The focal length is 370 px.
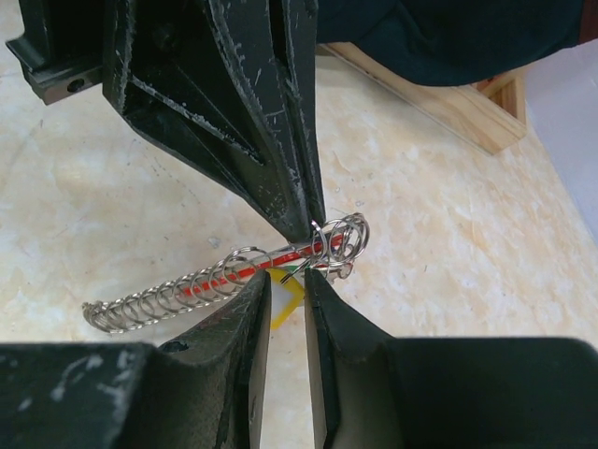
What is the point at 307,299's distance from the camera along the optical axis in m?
0.125

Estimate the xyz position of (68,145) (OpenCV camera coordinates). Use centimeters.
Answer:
(-15.8, -5.6, 24.9)

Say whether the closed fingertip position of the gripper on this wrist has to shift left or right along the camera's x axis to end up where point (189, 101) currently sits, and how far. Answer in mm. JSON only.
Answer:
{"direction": "left", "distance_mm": 31}

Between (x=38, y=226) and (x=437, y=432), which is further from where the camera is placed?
(x=38, y=226)

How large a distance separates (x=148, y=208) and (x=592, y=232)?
591mm

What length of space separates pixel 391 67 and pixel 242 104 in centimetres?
30.5

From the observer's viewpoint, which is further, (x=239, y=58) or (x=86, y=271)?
(x=86, y=271)

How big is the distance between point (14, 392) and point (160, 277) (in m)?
0.227

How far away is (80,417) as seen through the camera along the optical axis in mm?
29

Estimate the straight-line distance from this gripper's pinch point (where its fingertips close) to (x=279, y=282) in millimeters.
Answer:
7

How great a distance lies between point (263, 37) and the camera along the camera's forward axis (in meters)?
0.092

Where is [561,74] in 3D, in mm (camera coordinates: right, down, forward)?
(381, -222, 525)

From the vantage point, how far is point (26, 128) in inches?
9.51

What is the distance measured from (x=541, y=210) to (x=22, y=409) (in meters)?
0.575

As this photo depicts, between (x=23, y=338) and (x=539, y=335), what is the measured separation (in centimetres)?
46.2

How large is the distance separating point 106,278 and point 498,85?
20.37 inches

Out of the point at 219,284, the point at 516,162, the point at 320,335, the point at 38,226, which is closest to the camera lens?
the point at 320,335

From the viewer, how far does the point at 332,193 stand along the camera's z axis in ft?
1.102

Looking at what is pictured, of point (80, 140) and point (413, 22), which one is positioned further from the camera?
point (413, 22)

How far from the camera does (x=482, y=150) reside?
1.539 ft

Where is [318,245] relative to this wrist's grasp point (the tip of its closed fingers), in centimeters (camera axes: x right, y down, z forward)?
(1.1, -1.3, -0.1)

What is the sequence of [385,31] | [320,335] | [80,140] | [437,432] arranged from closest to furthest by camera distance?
[437,432]
[320,335]
[80,140]
[385,31]

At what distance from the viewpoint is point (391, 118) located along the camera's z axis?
0.413 m

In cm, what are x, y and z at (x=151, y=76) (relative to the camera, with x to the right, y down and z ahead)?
(-4.6, -4.7, 11.3)

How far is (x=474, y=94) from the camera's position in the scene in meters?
0.409

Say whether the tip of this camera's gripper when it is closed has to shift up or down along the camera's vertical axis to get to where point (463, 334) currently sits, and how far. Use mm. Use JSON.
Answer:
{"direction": "down", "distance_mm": 82}

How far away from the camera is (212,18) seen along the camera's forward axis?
0.263 ft
